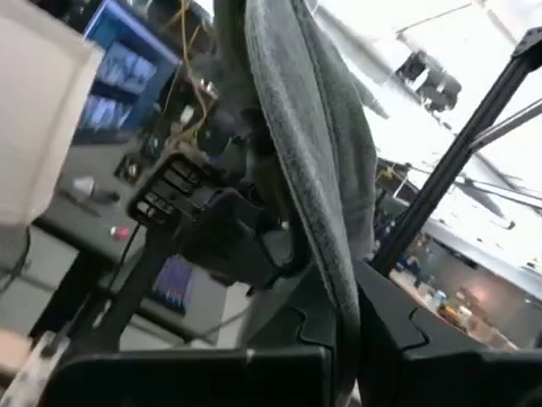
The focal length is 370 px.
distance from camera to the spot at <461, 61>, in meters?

About 3.046 meters.

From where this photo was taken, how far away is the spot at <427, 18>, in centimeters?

285.0 centimeters.

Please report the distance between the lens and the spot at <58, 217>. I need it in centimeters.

Depth: 103.3 centimeters.

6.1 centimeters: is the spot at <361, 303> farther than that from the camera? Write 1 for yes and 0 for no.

1

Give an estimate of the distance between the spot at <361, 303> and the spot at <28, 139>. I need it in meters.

Somewhere around 0.413 meters.

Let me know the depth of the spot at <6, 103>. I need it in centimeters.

Somewhere near 36.7 centimeters.

